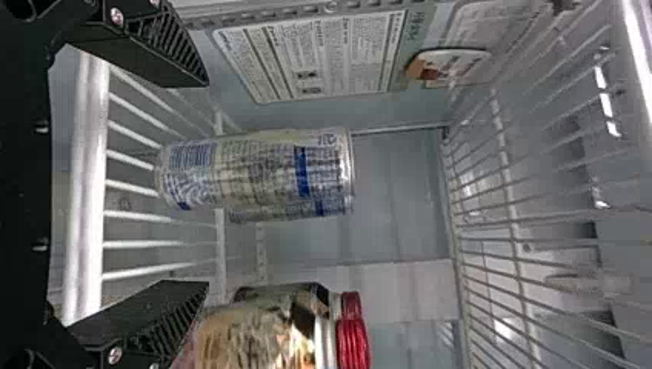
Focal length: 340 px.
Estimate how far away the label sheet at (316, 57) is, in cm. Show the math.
True span ≈ 14.1 cm
Edges: (231, 65), (396, 50)
Span in pixels = √((396 − 231)² + (65 − 50)²) = 166 px
Depth = focal length × true span / span in pixels = 340 × 14.1 / 166 = 28.9 cm
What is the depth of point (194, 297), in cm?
15.5
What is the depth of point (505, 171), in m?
0.315
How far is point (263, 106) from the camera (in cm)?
37.4
